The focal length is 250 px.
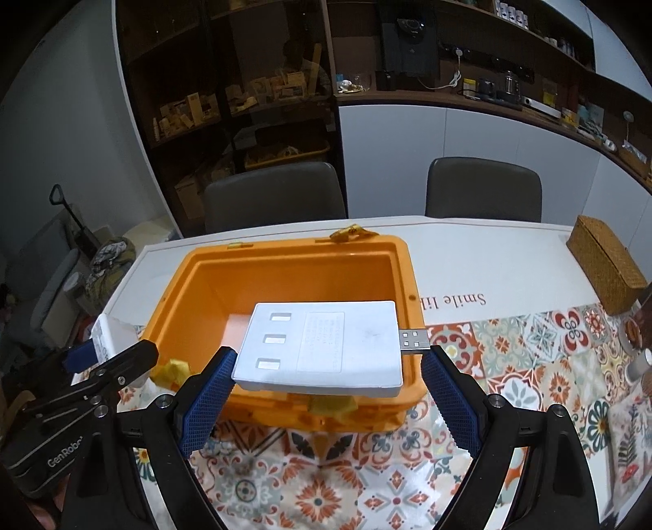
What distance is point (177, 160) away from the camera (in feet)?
3.264

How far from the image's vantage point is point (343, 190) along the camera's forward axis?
0.943 meters

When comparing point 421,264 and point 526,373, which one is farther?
point 421,264

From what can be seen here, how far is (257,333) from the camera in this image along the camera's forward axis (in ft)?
0.387

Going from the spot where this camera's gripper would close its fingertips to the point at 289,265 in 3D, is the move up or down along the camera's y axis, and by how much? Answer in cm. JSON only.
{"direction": "up", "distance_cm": 5.6}

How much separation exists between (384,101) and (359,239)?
0.689 meters

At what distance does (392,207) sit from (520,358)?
0.792 metres

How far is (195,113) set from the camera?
76.4 centimetres

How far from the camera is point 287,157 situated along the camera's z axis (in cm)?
94.8

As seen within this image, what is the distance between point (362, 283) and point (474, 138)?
2.830 ft

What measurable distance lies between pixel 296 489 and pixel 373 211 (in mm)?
949

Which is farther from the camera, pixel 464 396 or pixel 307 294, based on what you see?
pixel 307 294

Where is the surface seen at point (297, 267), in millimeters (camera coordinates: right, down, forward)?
(-41, -17, 316)

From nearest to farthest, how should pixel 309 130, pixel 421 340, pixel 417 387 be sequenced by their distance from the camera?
pixel 421 340
pixel 417 387
pixel 309 130

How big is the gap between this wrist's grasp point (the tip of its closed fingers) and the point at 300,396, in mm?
68

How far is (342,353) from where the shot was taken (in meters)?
0.107

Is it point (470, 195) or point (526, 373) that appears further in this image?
point (470, 195)

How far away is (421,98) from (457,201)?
0.452m

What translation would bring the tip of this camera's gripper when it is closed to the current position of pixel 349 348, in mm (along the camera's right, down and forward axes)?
(8, -7, -21)

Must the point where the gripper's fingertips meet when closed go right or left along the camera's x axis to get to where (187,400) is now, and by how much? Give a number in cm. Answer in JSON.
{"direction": "left", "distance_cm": 5.1}

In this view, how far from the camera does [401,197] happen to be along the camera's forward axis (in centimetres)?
93.5

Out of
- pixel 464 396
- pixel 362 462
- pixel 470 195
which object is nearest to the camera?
pixel 464 396

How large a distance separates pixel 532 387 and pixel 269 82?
1333 mm

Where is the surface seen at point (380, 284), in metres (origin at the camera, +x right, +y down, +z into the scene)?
(0.066, 0.005, 0.324)

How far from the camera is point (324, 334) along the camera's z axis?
11.5 centimetres

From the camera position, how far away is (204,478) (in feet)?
0.746

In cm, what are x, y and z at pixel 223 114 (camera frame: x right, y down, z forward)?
(-40.6, -63.9, 74.7)
